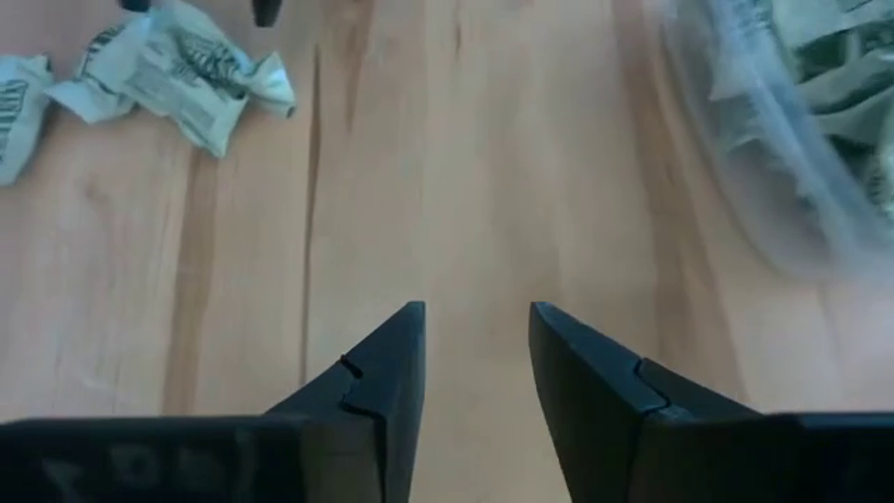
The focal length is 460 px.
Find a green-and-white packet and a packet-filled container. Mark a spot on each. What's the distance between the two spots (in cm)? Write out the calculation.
Green-and-white packet: pixel (25, 76), depth ≈ 16.1 cm
Packet-filled container: pixel (708, 35), depth ≈ 15.1 cm
Difference in the image plane ≈ 23.9 cm
Depth difference = 16.1 - 15.1 = 1.0 cm
Distance = √(difference in the image plane² + depth difference²) = √(23.9² + 1.0²) = 23.9 cm
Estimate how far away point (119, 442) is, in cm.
3.3
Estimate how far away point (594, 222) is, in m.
0.16
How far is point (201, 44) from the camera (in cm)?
16.3
